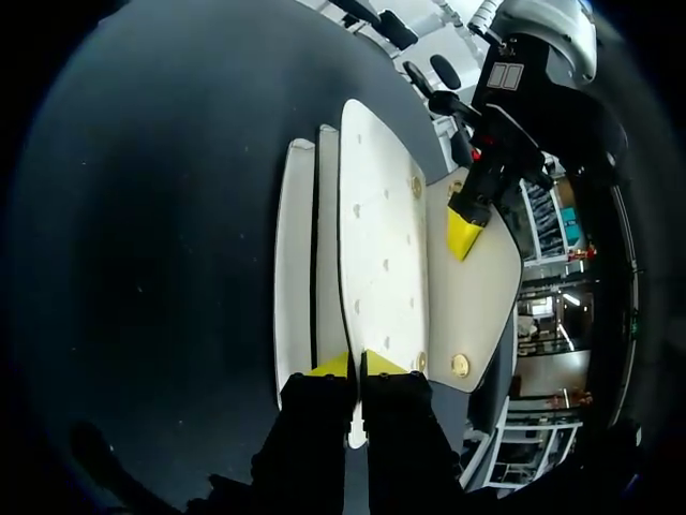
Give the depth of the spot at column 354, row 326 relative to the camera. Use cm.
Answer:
Depth: 10.8 cm.
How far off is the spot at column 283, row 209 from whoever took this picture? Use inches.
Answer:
It's about 5.9 in away.
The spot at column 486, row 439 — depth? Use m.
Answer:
The depth is 0.750 m.
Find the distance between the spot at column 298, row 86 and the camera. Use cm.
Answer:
Estimated at 17.5 cm.
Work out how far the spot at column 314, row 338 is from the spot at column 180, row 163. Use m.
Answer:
Approximately 0.143 m.
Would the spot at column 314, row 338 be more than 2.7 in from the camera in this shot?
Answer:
Yes
